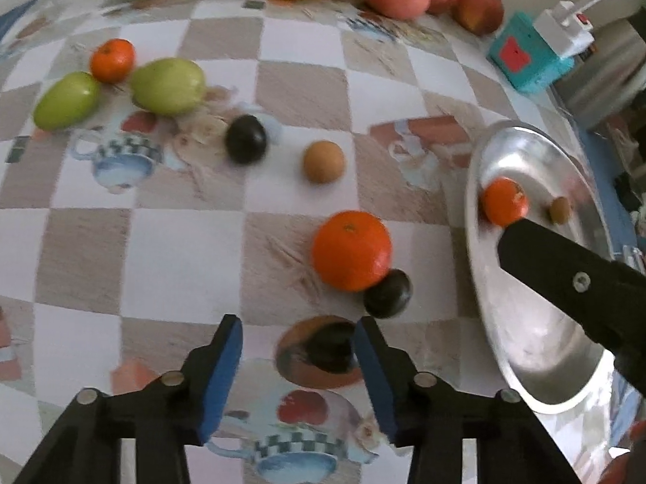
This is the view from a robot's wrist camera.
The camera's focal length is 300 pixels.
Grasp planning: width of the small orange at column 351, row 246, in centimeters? 3.9 centimeters
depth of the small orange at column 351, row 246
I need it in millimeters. 135 millimeters
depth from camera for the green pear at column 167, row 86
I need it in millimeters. 148 millimeters
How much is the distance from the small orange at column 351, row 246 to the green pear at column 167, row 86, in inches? 5.5 inches
